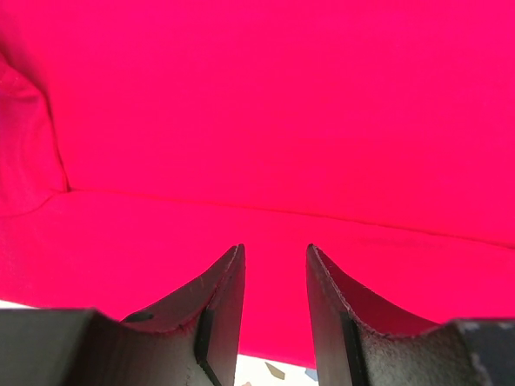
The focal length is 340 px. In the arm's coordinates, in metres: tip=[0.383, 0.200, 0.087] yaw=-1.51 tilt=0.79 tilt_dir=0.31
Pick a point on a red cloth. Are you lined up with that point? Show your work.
Red cloth: at (279, 125)
Spot straight below the gripper: (303, 228)
Offset right in the image: about -0.014 m
Offset up in the image: about 0.064 m
Image right, in the arm's axes = (cos(yaw), sin(yaw)) = (cos(-1.51), sin(-1.51)) = (0.061, -0.998)
Image up, in the arm's axes = (-sin(yaw), cos(yaw)) = (0.998, 0.061)
Move = offset right * image right + offset up * image up = -0.014 * (0.061, -0.998) + 0.064 * (0.998, 0.061) = (0.063, 0.018) m
Target = tip + move = (0.383, 0.200) + (0.063, 0.018) = (0.446, 0.218) m
Distance to move = sqrt(0.063^2 + 0.018^2) = 0.066 m
Lined up (within 0.02 m)? 0.066 >= 0.02, so no
